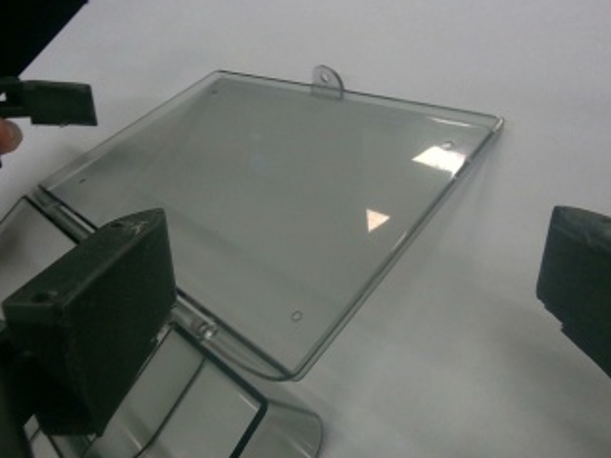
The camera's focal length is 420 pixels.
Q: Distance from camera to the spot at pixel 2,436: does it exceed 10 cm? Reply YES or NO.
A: NO
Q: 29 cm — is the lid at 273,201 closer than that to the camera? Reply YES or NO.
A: YES
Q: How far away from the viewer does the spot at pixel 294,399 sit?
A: 14.3 cm
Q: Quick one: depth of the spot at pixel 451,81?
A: 18.1 cm
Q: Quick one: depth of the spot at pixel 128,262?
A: 7.6 cm
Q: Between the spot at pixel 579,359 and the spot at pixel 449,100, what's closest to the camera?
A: The spot at pixel 579,359
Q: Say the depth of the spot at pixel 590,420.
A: 10.4 cm
